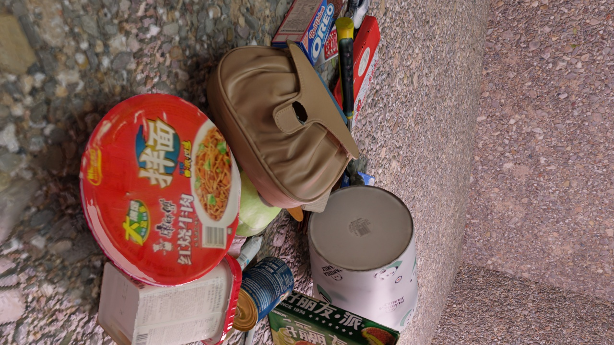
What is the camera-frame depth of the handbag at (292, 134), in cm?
54.1
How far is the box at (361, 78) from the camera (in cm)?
93.8
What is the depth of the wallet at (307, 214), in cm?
86.2
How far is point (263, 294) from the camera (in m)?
0.66
